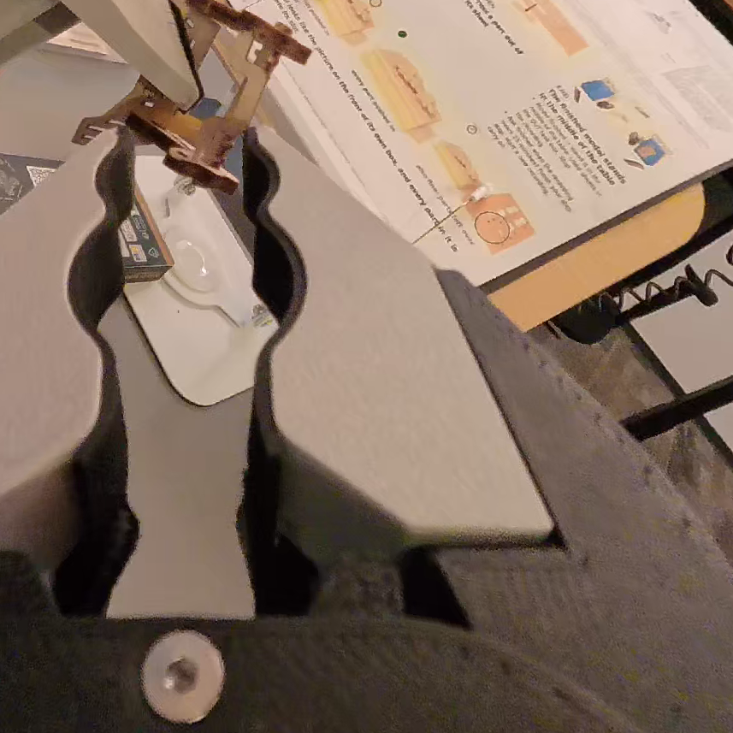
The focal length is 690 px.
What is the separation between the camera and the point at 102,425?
71 mm

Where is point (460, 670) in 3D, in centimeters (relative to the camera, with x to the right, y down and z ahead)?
(0.5, 2.1, 6.0)

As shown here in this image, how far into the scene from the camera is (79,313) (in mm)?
86

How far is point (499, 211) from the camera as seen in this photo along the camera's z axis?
467mm

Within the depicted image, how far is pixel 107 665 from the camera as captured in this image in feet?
0.175

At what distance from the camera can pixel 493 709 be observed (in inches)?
2.31

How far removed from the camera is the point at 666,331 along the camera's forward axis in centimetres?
457.4

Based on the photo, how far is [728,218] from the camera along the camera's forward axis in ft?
7.401

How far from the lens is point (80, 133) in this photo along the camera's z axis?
0.154 meters

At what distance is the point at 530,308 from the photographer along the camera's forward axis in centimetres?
46.1
